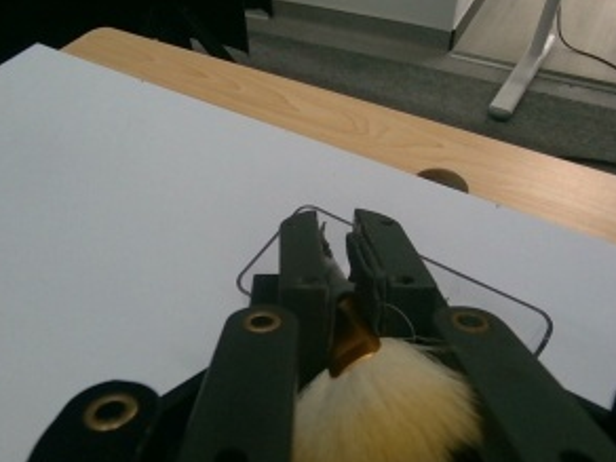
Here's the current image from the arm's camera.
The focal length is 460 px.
The camera sees the surface at <433, 34> at a depth of 171.3 centimetres.
The camera sees the surface at <165, 351> at a depth of 30.4 centimetres.
The camera sees the surface at <125, 131> at a depth of 45.8 centimetres.
The camera sees the surface at <528, 302> at a depth of 31.3 centimetres.
The camera sees the surface at <195, 300> at a depth of 32.8 centimetres.
The camera sees the surface at <598, 207> at a depth of 38.6 centimetres.
Relative to the camera, the surface at <174, 112> sits at a depth of 47.3 centimetres.
In the real scene, the surface at <433, 34> and the surface at <174, 112> are separated by 150.6 centimetres, point to point.
